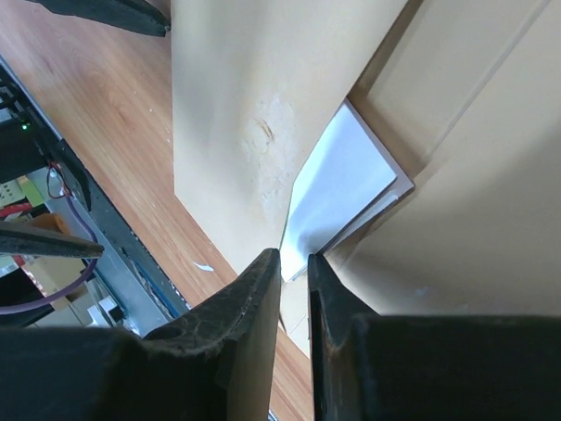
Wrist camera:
**What is the Euclidean distance between the surface at [447, 47] and the surface at [511, 251]?**
0.048 m

**Which one's nearer, the surface at [248, 210] or the surface at [511, 251]?**
the surface at [511, 251]

**What's the depth of the surface at [447, 47] in this frame?**
0.077 m

**which is deeper the surface at [94, 89] or the surface at [201, 342]**
the surface at [94, 89]

**At what distance from the camera does the surface at [350, 119] appear?**
0.108 m

**Let me check the distance from the surface at [376, 74] to the surface at [201, 342].**
0.070 m

